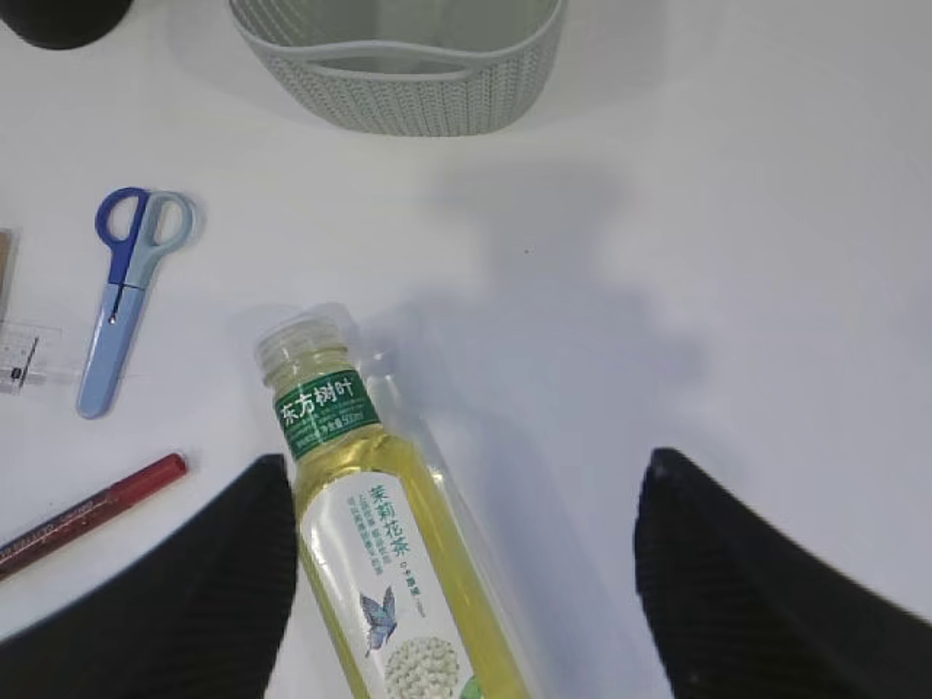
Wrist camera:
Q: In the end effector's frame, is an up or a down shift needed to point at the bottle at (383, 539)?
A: Down
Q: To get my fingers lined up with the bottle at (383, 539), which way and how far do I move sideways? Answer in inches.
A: Left by 1.1 inches
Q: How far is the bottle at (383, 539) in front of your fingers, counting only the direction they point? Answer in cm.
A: 11.9 centimetres
